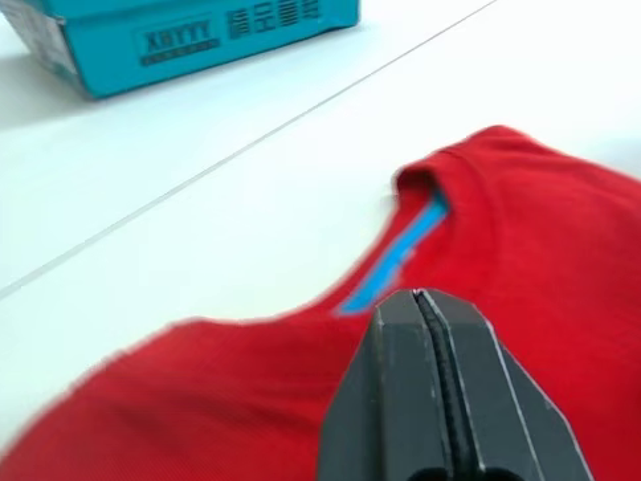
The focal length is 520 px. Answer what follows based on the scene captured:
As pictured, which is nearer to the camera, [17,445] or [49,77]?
[17,445]

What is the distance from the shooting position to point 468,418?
5.9 cm

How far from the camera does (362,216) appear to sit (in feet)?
0.68

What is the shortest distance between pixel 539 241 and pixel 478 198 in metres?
0.03

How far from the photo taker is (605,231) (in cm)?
17.9

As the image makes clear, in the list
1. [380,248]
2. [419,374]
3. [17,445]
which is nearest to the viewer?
[419,374]

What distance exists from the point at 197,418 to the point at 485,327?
0.279 ft

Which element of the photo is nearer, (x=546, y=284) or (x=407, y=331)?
(x=407, y=331)

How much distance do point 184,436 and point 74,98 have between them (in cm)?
27.1

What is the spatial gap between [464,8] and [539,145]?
0.913 feet

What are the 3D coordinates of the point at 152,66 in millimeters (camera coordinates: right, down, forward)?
(-101, -105, 329)

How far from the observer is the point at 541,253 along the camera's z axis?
171mm

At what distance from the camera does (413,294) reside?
0.09 meters

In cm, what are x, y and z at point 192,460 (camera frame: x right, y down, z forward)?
(-3.0, 5.2, 12.3)

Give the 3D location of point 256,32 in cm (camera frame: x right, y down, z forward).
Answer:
(-4.2, -13.8, 35.6)

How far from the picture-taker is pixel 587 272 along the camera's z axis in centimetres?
16.1

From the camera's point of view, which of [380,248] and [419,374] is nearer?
[419,374]

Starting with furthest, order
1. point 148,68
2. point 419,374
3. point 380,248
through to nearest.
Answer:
point 148,68 > point 380,248 > point 419,374

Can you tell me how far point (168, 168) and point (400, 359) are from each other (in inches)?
8.22

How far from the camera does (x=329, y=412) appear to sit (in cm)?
6.4

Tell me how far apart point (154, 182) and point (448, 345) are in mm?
201

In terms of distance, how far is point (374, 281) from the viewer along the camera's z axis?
6.98 inches

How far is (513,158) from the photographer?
22.2 centimetres
